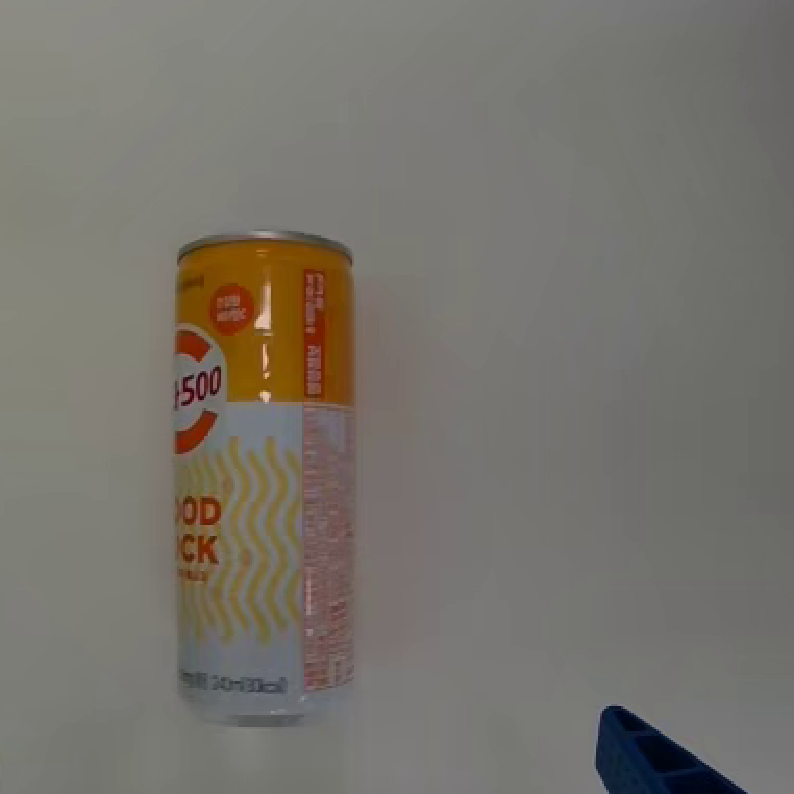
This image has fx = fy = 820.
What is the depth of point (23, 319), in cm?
29.3
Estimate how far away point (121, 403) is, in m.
0.284
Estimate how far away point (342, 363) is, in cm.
22.9
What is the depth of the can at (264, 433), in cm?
22.1
